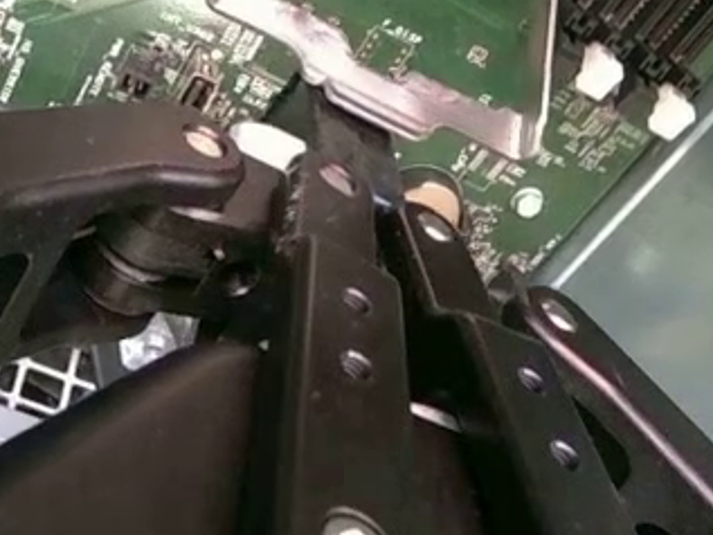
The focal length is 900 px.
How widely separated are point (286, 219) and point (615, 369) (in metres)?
0.05

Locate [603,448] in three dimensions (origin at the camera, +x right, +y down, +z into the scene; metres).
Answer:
(0.029, 0.021, 0.112)

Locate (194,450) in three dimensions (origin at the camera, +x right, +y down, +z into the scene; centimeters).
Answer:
(-1.3, 1.5, 7.4)

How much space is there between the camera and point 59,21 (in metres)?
0.19

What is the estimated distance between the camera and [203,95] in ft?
0.62

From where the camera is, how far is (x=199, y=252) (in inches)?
4.54

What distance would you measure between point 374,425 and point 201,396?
15mm

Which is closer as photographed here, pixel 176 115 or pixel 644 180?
pixel 176 115

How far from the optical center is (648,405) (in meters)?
0.11

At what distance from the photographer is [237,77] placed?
0.20 m

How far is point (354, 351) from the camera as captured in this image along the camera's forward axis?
0.09 metres

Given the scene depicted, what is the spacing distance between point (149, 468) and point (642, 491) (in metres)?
0.06

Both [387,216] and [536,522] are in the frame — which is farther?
[387,216]

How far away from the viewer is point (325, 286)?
0.09 m

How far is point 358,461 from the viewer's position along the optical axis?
73 mm

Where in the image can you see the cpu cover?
(396, 77)

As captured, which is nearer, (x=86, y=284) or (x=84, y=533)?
(x=84, y=533)

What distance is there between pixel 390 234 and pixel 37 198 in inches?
2.32
